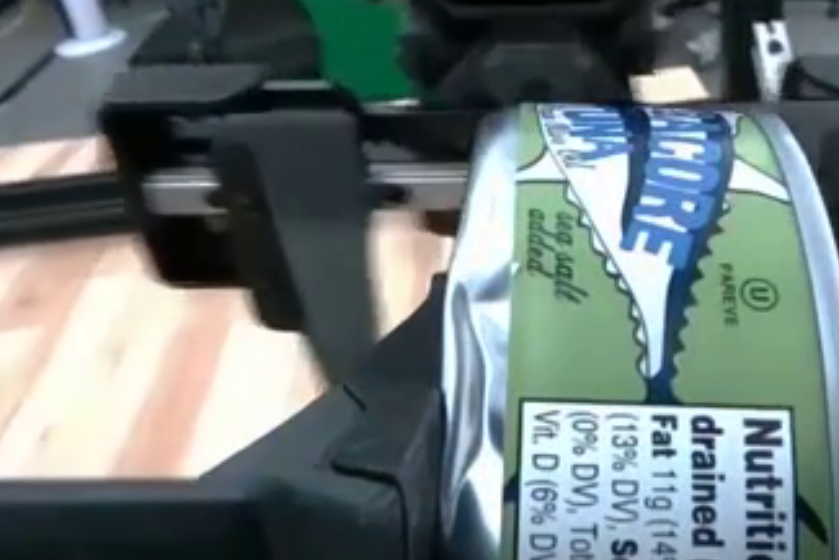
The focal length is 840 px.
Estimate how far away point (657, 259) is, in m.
0.077
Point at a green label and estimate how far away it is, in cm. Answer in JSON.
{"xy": [667, 440], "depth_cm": 6.8}
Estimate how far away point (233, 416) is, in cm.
44.7
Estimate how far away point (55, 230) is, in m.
0.630
